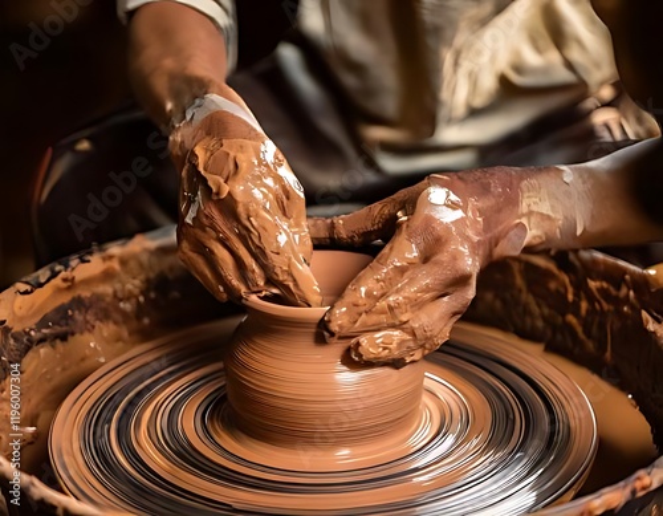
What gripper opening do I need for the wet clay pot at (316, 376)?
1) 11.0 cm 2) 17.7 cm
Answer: 1) 11.0 cm
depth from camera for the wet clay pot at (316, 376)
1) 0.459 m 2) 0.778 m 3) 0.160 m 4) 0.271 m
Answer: 2) 0.778 m
